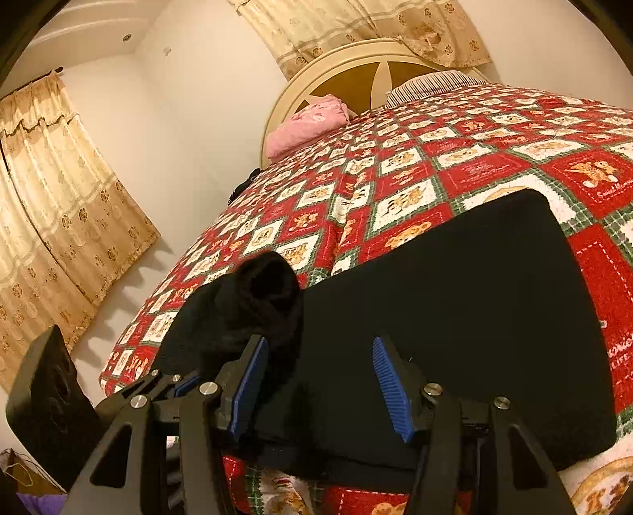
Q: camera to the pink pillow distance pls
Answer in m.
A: 1.40 metres
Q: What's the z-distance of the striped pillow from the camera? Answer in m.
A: 1.08 metres
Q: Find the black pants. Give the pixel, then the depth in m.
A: (457, 319), 0.11 metres
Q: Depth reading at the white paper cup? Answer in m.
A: not in the image
